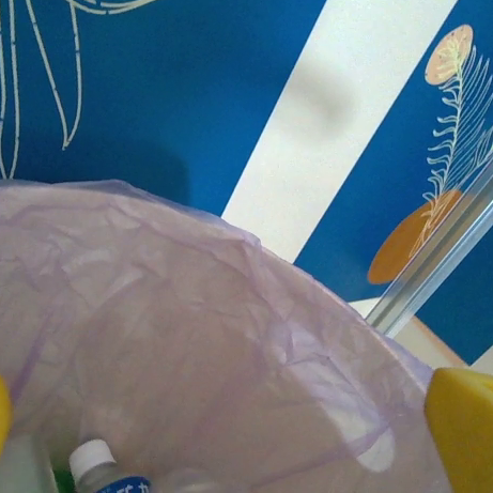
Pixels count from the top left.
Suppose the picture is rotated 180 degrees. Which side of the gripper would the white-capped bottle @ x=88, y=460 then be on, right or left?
right

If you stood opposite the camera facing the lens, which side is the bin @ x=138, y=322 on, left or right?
right

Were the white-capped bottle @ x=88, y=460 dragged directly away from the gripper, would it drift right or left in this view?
left

